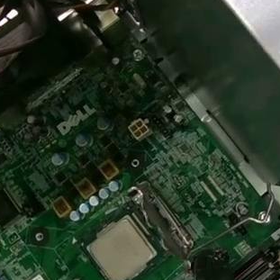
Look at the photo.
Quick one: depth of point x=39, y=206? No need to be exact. Approximately 24 centimetres
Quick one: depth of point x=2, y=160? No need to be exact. Approximately 24 centimetres
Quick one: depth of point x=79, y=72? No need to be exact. Approximately 24 centimetres
